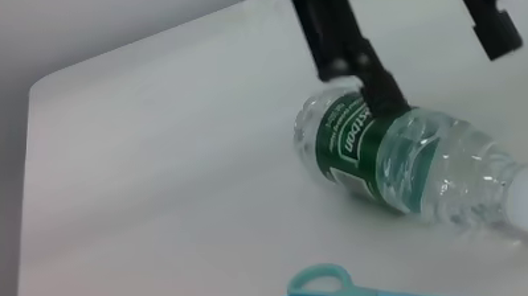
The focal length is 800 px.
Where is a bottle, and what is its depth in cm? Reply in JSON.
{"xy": [422, 163], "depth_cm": 43.0}
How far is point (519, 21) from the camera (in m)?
0.662
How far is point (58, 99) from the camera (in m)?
0.765
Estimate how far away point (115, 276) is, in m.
0.490
